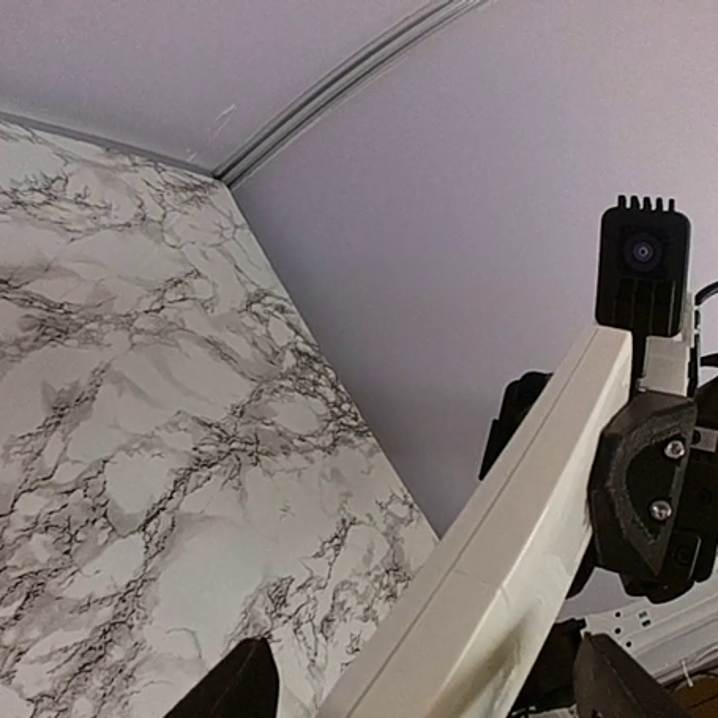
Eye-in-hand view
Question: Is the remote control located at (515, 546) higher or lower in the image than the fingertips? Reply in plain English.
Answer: In the image, the remote control located at (515, 546) appears higher than the fingertips.

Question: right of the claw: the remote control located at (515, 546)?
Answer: yes

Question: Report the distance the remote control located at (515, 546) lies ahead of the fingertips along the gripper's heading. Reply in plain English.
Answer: Projected onto the approach axis, the distance from the fingertips to the remote control located at (515, 546) comes to 0.6cm.

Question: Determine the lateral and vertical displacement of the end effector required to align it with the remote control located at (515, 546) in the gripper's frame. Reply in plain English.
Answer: The sideways and vertical offset from the gripper's axis to the remote control located at (515, 546) is 1.5cm right and 2.6cm up.

